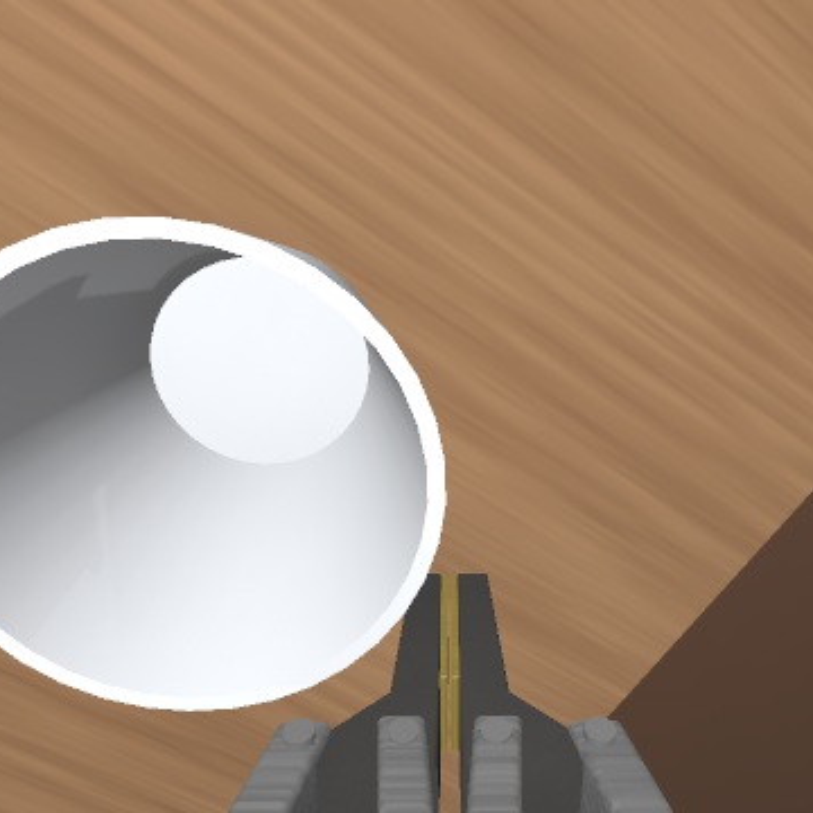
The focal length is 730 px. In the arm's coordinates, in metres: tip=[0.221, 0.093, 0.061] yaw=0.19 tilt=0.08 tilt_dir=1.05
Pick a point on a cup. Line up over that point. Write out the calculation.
Cup: at (165, 461)
Spot straight below the gripper: (437, 481)
Error right in the image: about -0.066 m
Error up in the image: about 0.016 m
Image right, in the arm's axes = (cos(yaw), sin(yaw)) = (cos(0.19), sin(0.19)) = (0.982, 0.189)
Image up, in the arm's axes = (-sin(yaw), cos(yaw)) = (-0.189, 0.982)
Move = error right * image right + error up * image up = -0.066 * (0.982, 0.189) + 0.016 * (-0.189, 0.982) = (-0.068, 0.003) m
Goal = tip + move = (0.221, 0.093) + (-0.068, 0.003) = (0.153, 0.096) m
Distance to move = sqrt((-0.068)^2 + 0.003^2) = 0.068 m
Lined up to begin with (within 0.02 m)? 0.068 >= 0.02, so no
